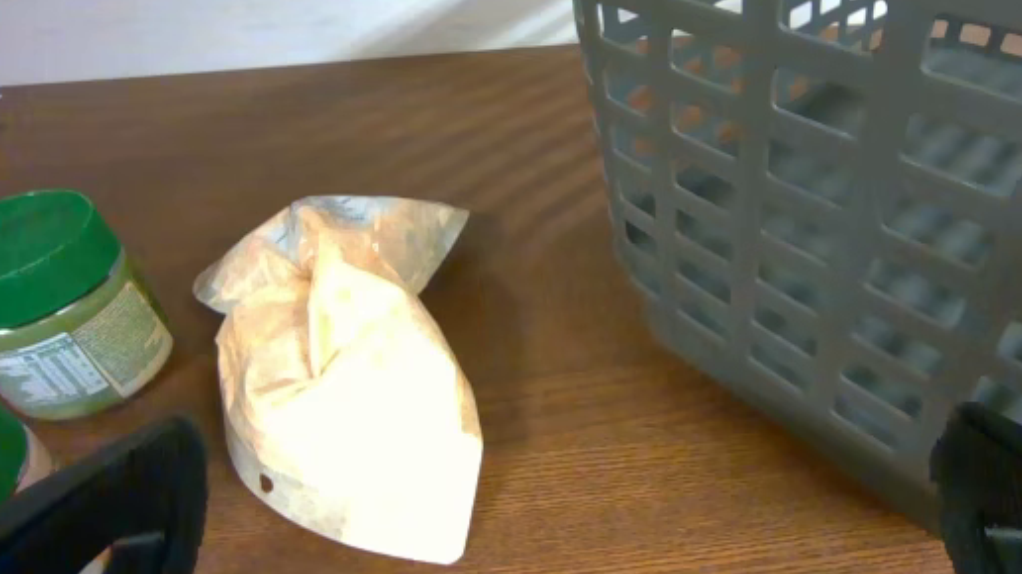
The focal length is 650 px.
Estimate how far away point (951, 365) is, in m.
0.177
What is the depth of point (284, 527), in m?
0.247
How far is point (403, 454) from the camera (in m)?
0.235
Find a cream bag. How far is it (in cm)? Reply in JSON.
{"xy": [347, 381], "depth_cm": 23.7}
